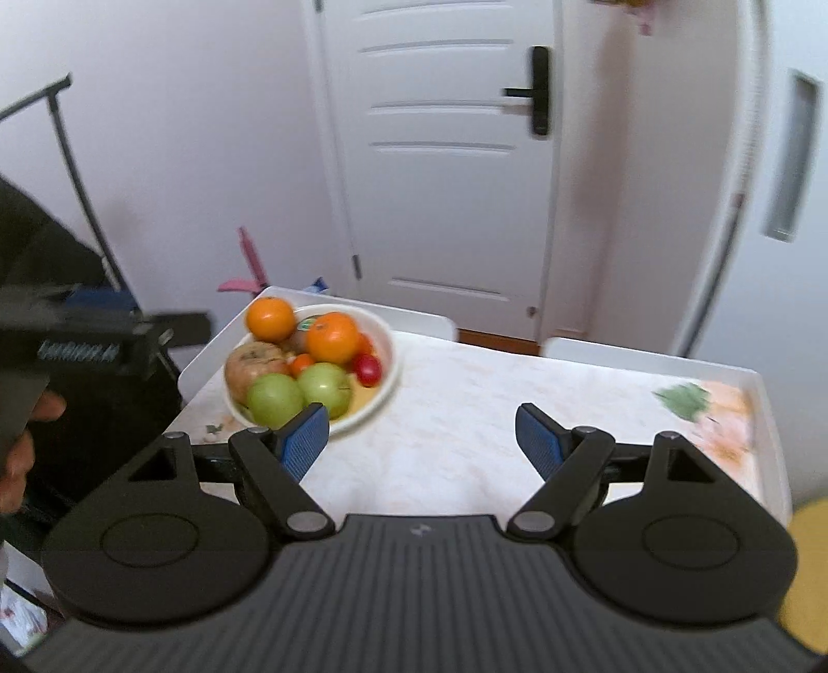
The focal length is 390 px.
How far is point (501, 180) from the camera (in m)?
1.13
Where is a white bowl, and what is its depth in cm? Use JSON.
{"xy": [378, 330], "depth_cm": 43.2}
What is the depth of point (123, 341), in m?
0.11
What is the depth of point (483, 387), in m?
0.39
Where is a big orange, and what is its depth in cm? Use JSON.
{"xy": [335, 333], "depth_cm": 37.9}
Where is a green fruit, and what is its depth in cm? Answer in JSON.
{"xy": [274, 396], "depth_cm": 31.8}
